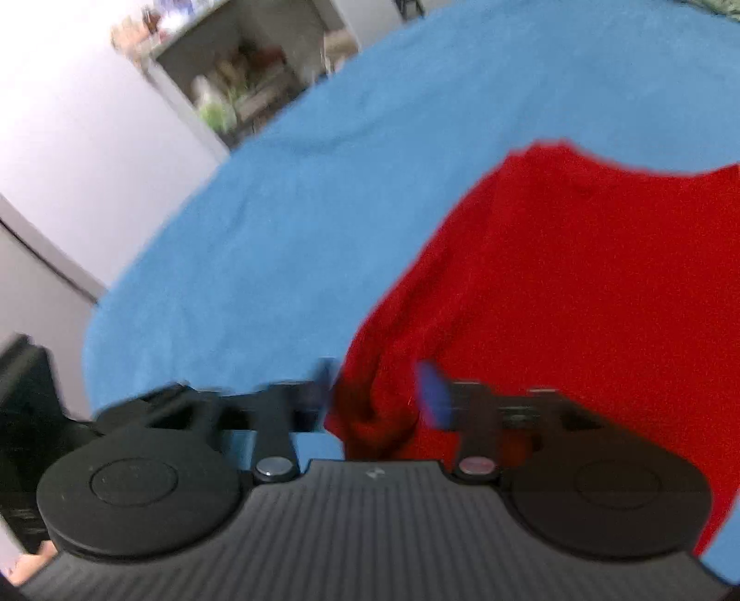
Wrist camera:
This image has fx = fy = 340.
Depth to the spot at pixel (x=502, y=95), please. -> 33.2 cm
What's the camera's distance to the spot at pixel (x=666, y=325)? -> 12.3 cm
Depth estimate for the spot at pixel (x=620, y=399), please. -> 11.7 cm
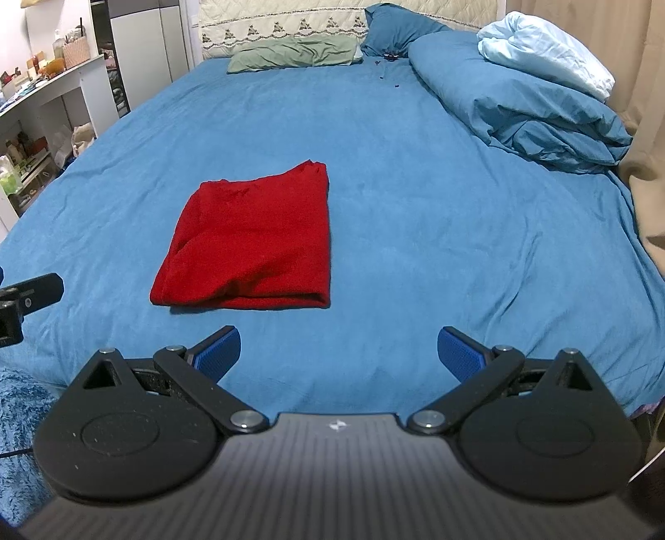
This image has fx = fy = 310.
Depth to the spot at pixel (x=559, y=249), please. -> 30.6 cm
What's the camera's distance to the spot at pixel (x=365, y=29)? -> 136.7 cm
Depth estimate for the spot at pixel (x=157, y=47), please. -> 122.6 cm
